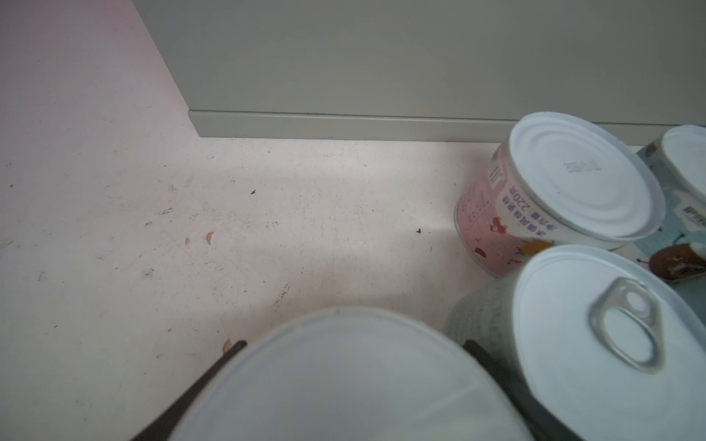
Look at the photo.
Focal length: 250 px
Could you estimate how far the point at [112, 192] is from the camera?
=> About 16.1 cm
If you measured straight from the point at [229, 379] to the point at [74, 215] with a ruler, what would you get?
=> About 16.6 cm
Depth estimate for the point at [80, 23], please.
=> About 25.1 cm
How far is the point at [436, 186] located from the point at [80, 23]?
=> About 38.3 cm
